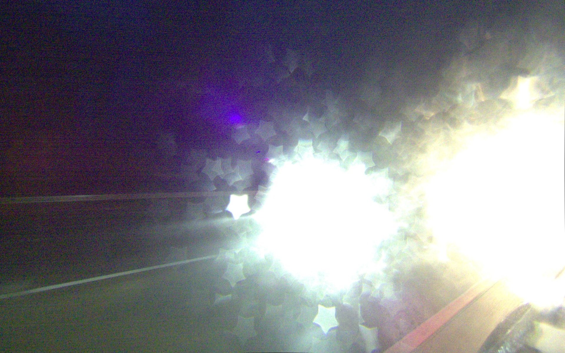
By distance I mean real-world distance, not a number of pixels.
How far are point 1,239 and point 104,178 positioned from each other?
43007 mm

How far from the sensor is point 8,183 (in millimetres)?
20982

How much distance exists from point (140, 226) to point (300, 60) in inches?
338

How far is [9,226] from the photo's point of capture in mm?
9124

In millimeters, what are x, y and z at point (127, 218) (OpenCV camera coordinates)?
(-5666, 1639, 10918)

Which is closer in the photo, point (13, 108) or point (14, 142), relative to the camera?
point (14, 142)

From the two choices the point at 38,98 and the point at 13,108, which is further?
the point at 38,98

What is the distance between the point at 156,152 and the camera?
253ft

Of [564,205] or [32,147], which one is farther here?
[32,147]

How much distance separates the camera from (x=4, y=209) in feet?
45.6

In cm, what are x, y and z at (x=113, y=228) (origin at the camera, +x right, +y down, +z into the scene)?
(-475, 153, 841)

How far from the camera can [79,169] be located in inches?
927

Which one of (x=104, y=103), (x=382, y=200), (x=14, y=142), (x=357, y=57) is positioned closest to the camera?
(x=357, y=57)

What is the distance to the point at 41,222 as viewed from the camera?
10014 mm

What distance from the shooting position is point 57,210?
14881 millimetres

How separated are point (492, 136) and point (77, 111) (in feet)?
301

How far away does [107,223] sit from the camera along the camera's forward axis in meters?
9.54

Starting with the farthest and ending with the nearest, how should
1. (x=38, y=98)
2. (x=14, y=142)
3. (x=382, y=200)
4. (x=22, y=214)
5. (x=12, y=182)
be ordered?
1. (x=38, y=98)
2. (x=14, y=142)
3. (x=12, y=182)
4. (x=22, y=214)
5. (x=382, y=200)

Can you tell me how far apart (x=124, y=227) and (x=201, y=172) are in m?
20.8

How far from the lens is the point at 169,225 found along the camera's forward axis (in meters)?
8.90

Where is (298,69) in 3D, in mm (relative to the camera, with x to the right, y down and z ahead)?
(84, -433, 1270)

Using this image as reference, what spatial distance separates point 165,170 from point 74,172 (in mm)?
7714

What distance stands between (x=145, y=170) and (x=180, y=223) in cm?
2012
